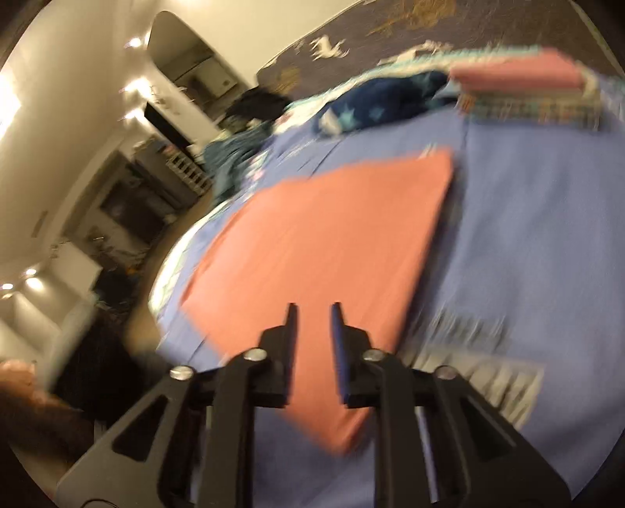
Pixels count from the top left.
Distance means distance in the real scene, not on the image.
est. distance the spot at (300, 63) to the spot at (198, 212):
124.5 inches
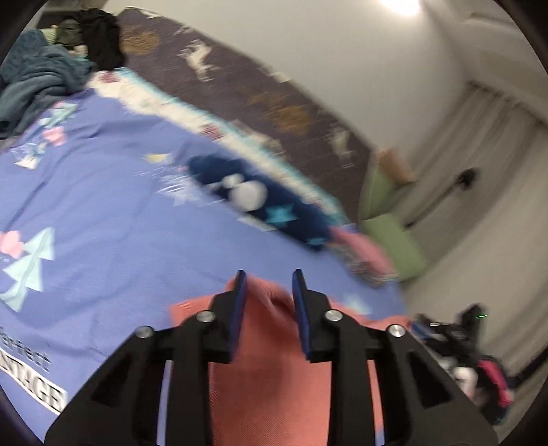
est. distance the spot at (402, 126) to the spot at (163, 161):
67.4 inches
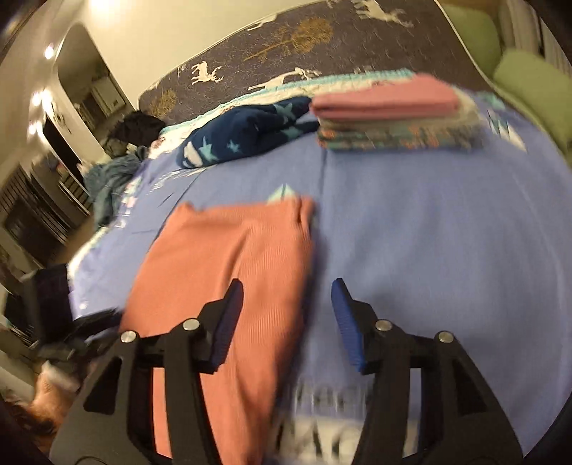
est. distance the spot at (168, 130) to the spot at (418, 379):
53.2 inches
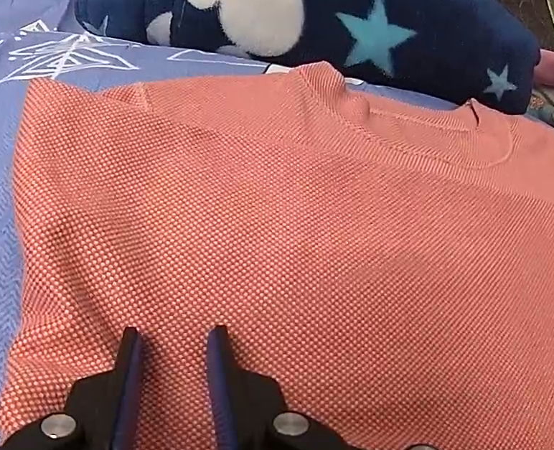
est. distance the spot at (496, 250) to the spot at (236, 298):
4.7 inches
